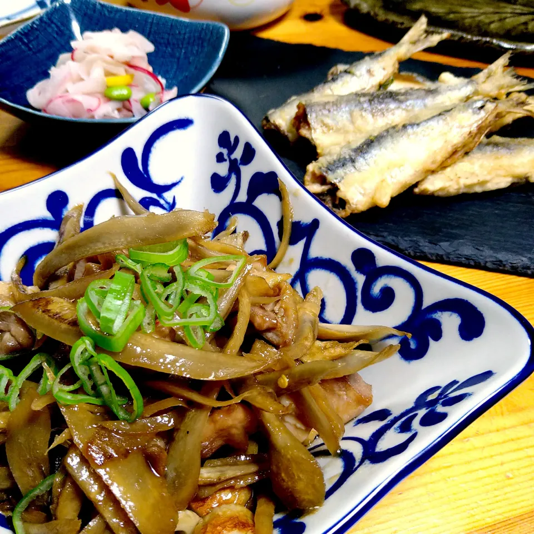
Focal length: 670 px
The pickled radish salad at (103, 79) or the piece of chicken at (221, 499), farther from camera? The pickled radish salad
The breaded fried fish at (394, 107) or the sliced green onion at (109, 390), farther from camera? The breaded fried fish
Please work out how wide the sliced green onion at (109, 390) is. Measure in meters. About 0.010 m
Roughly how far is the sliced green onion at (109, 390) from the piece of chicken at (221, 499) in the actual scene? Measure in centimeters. About 4.5 cm
